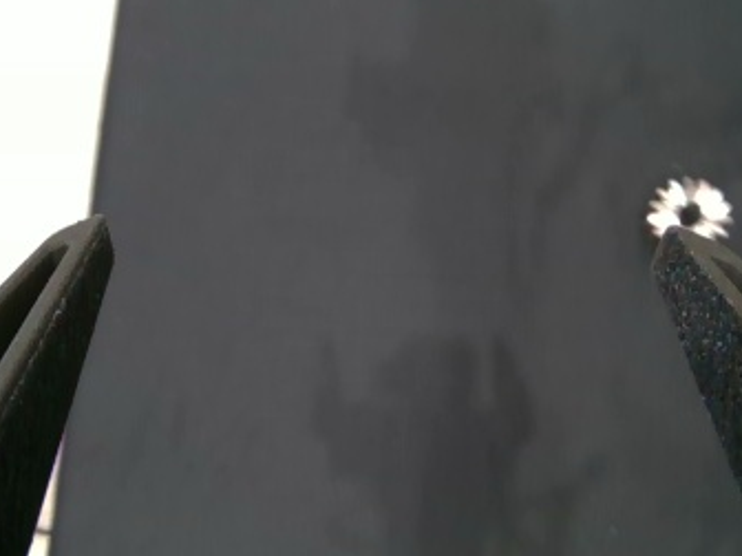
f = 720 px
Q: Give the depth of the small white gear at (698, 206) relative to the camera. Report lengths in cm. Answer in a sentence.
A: The depth is 40.7 cm.
